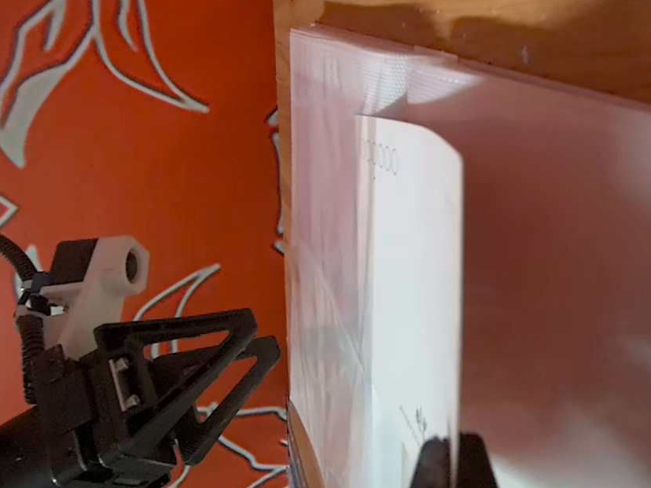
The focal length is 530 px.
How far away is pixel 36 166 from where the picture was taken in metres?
0.57

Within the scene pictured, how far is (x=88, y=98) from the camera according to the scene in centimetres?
56.3

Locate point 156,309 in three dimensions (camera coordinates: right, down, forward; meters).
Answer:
(-0.169, 0.059, 0.639)

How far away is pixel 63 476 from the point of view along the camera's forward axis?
1.056 ft

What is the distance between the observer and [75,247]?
39.9cm

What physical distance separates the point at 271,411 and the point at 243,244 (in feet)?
0.66

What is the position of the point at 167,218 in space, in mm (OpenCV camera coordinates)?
(-156, -30, 612)

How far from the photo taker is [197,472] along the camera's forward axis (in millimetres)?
705

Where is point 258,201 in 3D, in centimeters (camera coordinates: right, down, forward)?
(-6.8, -4.8, 62.4)

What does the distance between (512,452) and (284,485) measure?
649mm

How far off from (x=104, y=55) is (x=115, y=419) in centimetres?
36.0

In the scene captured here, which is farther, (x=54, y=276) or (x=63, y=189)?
(x=63, y=189)

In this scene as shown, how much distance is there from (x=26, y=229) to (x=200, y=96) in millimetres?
195

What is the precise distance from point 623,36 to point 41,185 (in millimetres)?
585

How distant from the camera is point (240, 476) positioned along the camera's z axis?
0.72 m

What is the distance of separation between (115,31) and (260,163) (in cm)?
17.9

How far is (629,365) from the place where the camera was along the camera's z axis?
89 mm

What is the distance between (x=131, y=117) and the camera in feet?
1.89

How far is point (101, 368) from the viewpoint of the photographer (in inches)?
13.01
